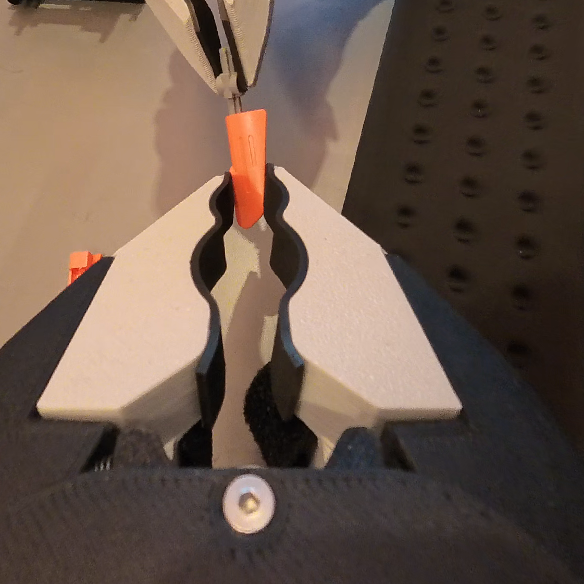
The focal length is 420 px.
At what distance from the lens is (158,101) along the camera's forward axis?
0.742 feet

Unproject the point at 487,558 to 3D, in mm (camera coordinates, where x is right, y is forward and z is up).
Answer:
(20, 53, -27)

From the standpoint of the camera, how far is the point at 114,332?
0.07m

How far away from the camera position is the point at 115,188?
0.21 meters

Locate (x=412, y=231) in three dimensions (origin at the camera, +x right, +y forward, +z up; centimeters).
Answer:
(5.0, 18.0, 2.8)

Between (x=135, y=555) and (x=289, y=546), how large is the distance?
0.054ft

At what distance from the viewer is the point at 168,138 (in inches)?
8.65

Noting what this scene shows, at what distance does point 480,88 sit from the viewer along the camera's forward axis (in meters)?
0.20

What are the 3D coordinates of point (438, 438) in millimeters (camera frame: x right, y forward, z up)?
(20, 67, -19)

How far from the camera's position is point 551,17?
20.6 centimetres

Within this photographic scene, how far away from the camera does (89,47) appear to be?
9.40 inches

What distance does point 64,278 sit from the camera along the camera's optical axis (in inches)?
7.93

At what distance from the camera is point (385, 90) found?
0.666 ft
